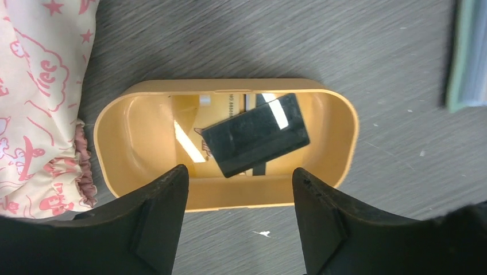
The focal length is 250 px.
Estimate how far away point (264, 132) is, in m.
0.22
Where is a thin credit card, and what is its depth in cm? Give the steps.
Pixel: (264, 133)
Opposite edges: (212, 155), (302, 117)
Size in the image = √((302 − 212)² + (155 − 117)²) = 98 px
Actual size ≈ 8.4 cm
Distance = focal length × actual size ÷ size in the image = 250 × 8.4 ÷ 98 = 21.4 cm
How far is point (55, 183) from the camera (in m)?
0.20
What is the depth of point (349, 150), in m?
0.19
